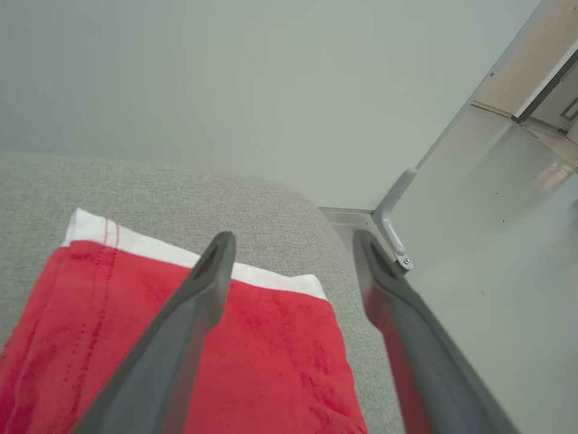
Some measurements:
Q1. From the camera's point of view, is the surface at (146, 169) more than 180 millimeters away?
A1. yes

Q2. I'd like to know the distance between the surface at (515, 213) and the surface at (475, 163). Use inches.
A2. 18.4

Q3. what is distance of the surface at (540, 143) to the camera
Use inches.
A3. 120.2

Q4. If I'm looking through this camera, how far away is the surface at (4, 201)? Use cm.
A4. 18.2

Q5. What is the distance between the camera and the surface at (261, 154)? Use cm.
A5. 63.9

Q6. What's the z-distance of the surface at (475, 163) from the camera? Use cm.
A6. 201.3

